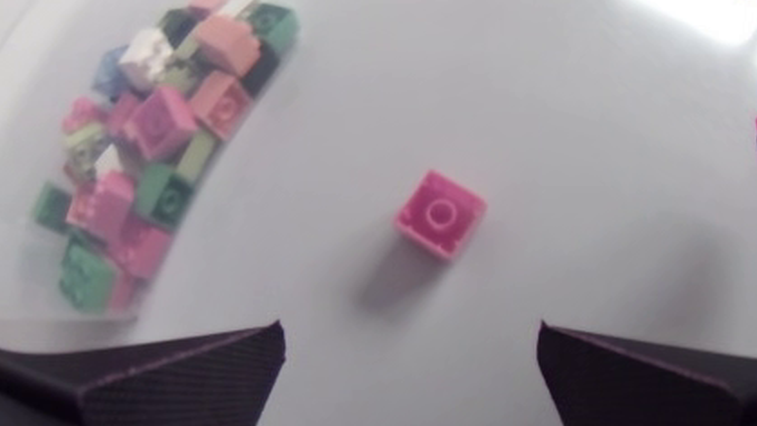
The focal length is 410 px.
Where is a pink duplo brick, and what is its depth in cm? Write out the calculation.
Pixel: (439, 215)
Opposite edges: (412, 196), (471, 235)
Size in pixels = √((471 − 412)² + (235 − 196)²) = 71 px
Real size ≈ 3.2 cm
Distance from the camera = focal length × real size ÷ size in pixels = 410 × 3.2 ÷ 71 = 18.5 cm
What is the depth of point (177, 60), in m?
0.211
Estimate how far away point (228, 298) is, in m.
0.210
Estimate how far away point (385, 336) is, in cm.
19.4
